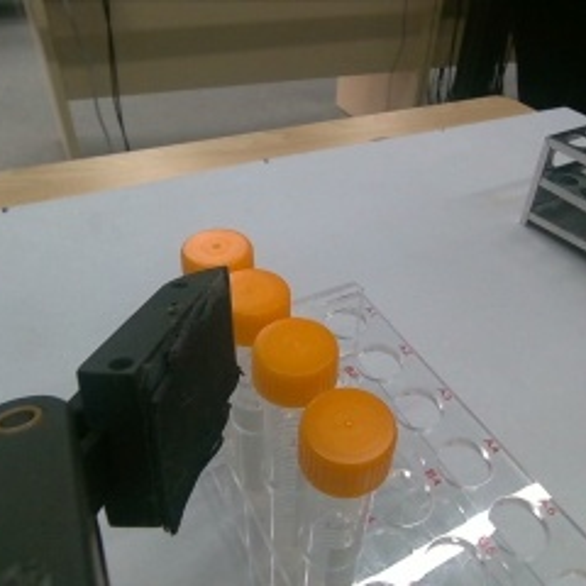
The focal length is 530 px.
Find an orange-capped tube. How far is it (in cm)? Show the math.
Position in the image: (218, 247)
Opposite edges: (181, 252), (251, 248)
Span in pixels = √((251 - 181)² + (252 - 248)²) = 70 px
Actual span ≈ 2.0 cm
Distance = focal length · actual span / span in pixels = 530 · 2.0 / 70 = 15.1 cm
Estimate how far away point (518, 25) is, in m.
1.479
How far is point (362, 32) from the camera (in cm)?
164.0
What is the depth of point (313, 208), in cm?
40.6
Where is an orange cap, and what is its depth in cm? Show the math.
Position in the image: (347, 426)
Opposite edges: (347, 389), (347, 496)
Span in pixels = 496 - 389 = 107 px
Actual span ≈ 2.2 cm
Distance = focal length · actual span / span in pixels = 530 · 2.2 / 107 = 10.9 cm
